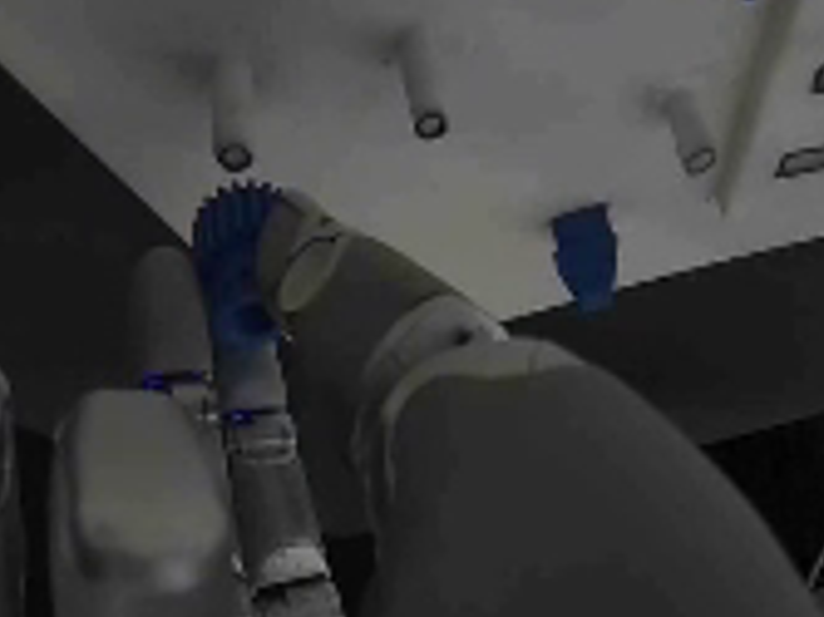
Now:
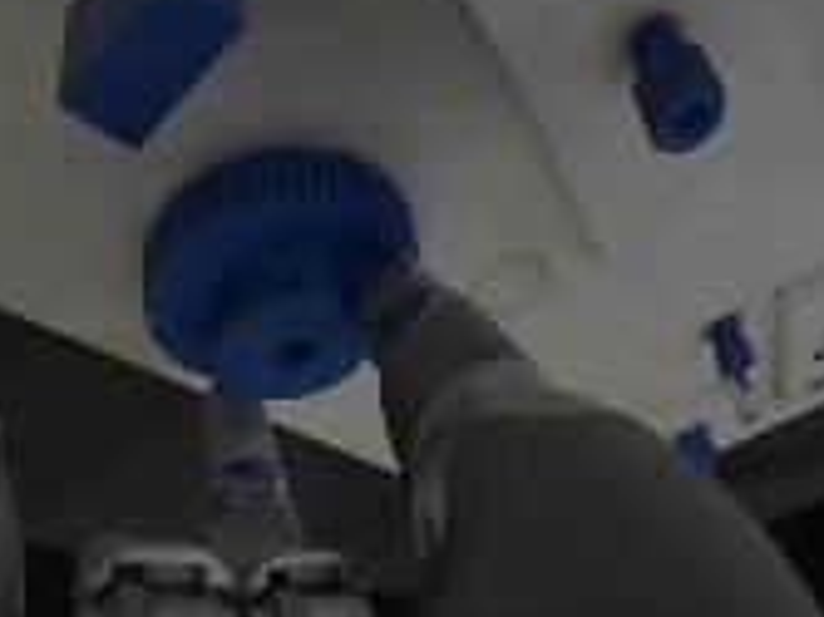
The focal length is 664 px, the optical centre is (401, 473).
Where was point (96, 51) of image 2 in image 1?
moved
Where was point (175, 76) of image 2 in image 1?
moved
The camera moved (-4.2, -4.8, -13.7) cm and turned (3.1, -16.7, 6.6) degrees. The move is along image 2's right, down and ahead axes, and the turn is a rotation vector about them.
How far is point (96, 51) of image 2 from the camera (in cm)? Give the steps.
Match in image 1: it moved, so can't triangulate
Depth ≈ 6.5 cm
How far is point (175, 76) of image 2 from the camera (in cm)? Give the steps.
Match in image 1: it moved, so can't triangulate
Depth ≈ 7.0 cm
